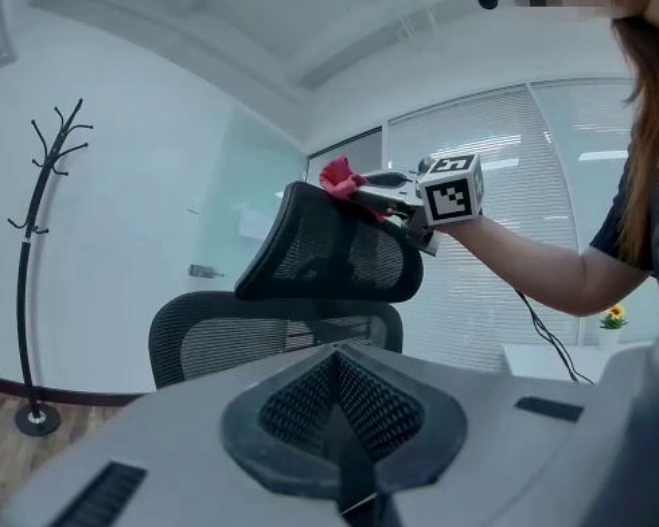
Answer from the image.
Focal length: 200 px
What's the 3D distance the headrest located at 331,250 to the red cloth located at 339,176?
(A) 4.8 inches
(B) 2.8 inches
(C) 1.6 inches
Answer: A
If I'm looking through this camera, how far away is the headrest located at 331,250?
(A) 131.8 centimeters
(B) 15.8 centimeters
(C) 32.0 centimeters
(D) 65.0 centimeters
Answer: C
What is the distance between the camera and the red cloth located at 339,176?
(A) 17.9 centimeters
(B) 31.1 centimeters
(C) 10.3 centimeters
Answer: B
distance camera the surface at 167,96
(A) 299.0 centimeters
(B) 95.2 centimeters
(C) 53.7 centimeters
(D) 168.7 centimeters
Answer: B
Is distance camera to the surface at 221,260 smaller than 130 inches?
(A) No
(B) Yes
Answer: B
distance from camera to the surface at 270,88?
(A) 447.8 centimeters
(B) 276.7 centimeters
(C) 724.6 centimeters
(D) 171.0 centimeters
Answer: D
